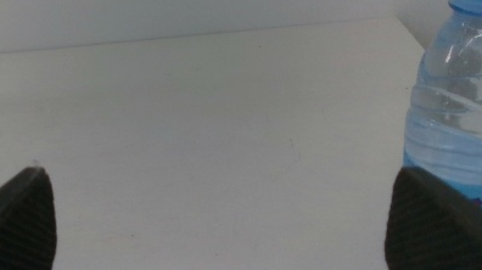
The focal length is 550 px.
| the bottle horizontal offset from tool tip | right: 13 centimeters |
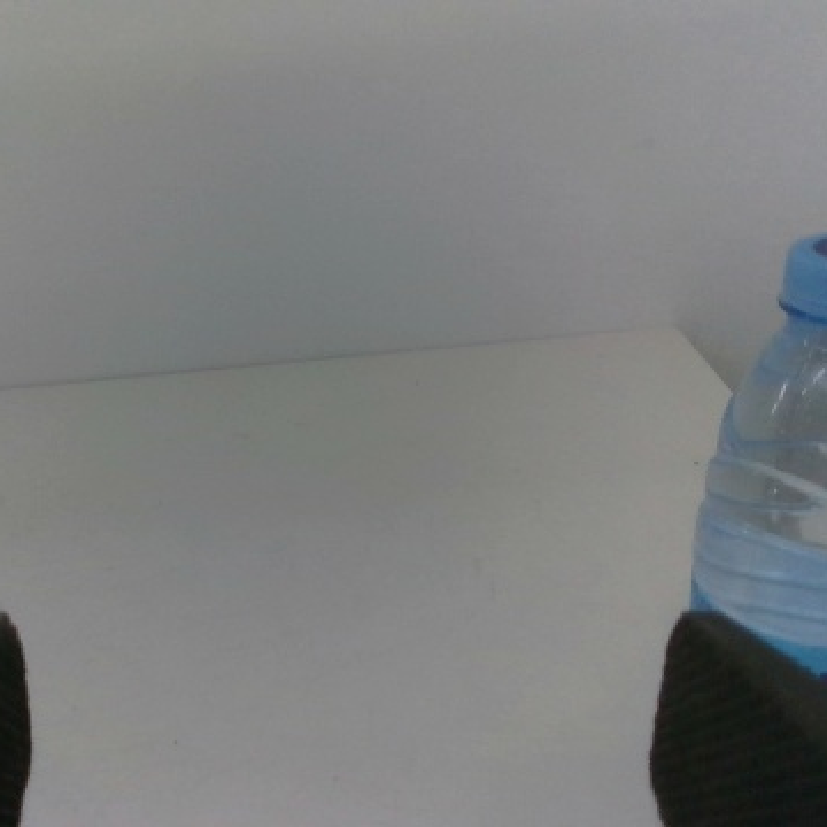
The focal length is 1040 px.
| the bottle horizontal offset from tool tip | right: 13 centimeters |
